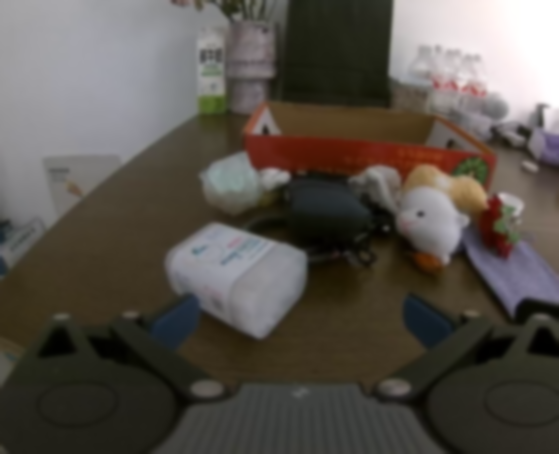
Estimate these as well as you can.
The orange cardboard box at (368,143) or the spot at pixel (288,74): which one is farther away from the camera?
spot at pixel (288,74)
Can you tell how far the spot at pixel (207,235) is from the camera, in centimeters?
23.5
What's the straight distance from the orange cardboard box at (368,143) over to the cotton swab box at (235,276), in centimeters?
23.6
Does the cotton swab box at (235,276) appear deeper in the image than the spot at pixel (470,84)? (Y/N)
N
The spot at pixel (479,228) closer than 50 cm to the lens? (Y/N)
Y
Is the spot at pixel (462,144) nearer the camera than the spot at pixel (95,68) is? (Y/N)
Y
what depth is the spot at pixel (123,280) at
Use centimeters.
24.9
